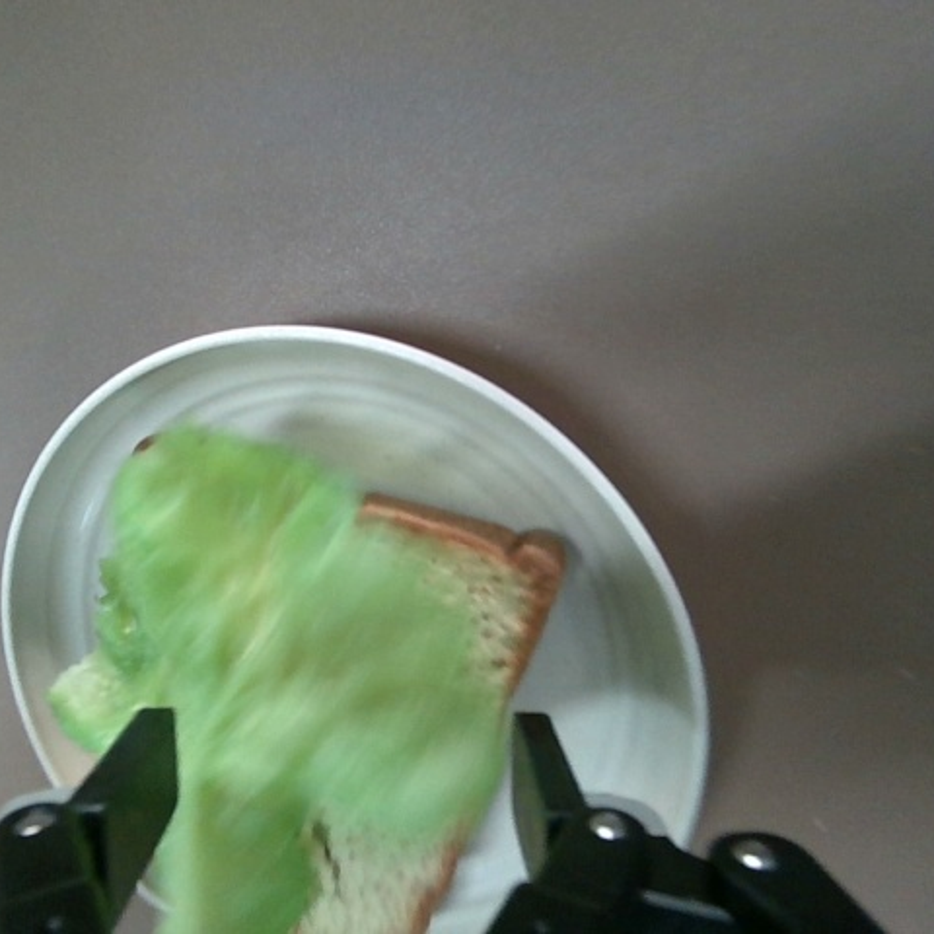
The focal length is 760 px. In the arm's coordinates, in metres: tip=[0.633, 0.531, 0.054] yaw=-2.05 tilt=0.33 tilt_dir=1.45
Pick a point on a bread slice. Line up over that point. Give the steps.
Bread slice: at (483, 584)
Going straight down, the gripper lands at: (382, 694)
Offset right in the picture: about 0.022 m
Offset up in the picture: about 0.026 m
Picture right, in the arm's axes = (cos(yaw), sin(yaw)) = (cos(-2.05), sin(-2.05)) = (-0.461, -0.887)
Picture up, in the arm's axes = (-sin(yaw), cos(yaw)) = (0.887, -0.461)
Move = offset right * picture right + offset up * picture up = 0.022 * (-0.461, -0.887) + 0.026 * (0.887, -0.461) = (0.013, -0.032) m
Target = tip + move = (0.633, 0.531) + (0.013, -0.032) = (0.646, 0.499) m
Length of the move = sqrt(0.013^2 + (-0.032)^2) = 0.035 m
Lined up before moving (within 0.02 m)? 0.035 >= 0.02, so no
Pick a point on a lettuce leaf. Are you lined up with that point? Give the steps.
Lettuce leaf: at (290, 652)
Going straight down, the gripper lands at: (382, 694)
Offset right in the picture: about -0.021 m
Offset up in the picture: about 0.010 m
Picture right, in the arm's axes = (cos(yaw), sin(yaw)) = (cos(-2.05), sin(-2.05)) = (-0.461, -0.887)
Picture up, in the arm's axes = (-sin(yaw), cos(yaw)) = (0.887, -0.461)
Move = offset right * picture right + offset up * picture up = -0.021 * (-0.461, -0.887) + 0.010 * (0.887, -0.461) = (0.019, 0.014) m
Target = tip + move = (0.633, 0.531) + (0.019, 0.014) = (0.652, 0.545) m
Length of the move = sqrt(0.019^2 + 0.014^2) = 0.024 m
Lined up (within 0.02 m)? 0.024 >= 0.02, so no
